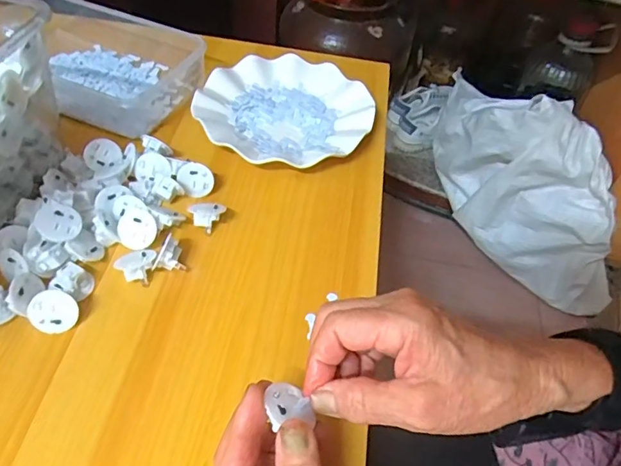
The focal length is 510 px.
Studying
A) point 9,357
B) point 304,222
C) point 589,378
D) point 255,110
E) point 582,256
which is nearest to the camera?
point 589,378

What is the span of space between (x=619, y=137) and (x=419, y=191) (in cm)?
45.4

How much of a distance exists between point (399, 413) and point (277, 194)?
0.904 feet

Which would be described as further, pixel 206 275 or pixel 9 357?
pixel 206 275

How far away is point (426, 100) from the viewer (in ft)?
4.191

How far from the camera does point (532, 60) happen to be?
120.8 centimetres

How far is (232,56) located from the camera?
2.134 ft

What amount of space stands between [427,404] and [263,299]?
18.5 cm

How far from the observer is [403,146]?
48.58 inches

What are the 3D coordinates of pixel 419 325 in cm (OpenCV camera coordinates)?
(5.5, 4.7, 25.7)

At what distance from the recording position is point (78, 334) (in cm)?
36.9

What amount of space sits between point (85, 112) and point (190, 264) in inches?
9.13

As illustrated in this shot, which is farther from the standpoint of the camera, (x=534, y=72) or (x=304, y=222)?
(x=534, y=72)

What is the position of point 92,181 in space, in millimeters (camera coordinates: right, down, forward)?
(-195, -46, 454)

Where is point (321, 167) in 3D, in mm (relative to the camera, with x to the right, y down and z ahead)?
(11, -65, 498)

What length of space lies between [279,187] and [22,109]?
0.224 metres

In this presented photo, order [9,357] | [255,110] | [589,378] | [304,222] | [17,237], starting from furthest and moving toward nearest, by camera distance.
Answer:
[255,110]
[304,222]
[17,237]
[9,357]
[589,378]

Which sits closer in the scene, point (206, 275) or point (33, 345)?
point (33, 345)

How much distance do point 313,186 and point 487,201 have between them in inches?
25.49

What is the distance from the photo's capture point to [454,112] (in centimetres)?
111.5

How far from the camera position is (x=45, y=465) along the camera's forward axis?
31.3cm

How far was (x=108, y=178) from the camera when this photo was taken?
0.455 meters

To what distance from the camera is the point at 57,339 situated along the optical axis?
0.365 meters
